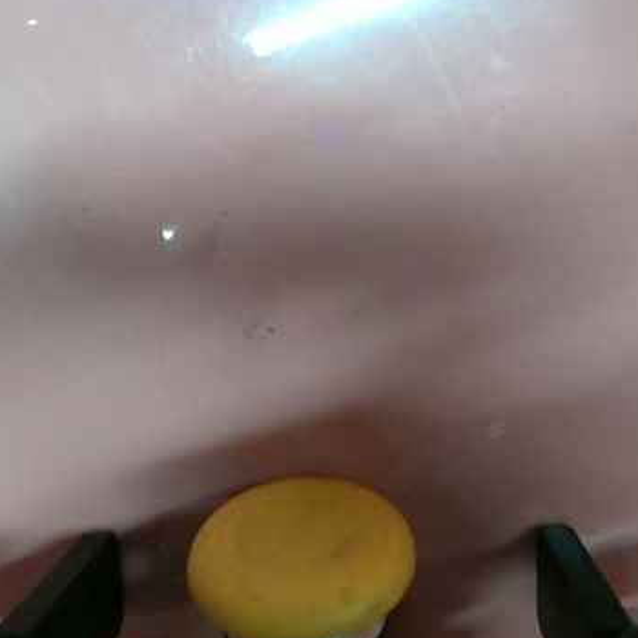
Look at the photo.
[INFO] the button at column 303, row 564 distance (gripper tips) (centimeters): 4.0
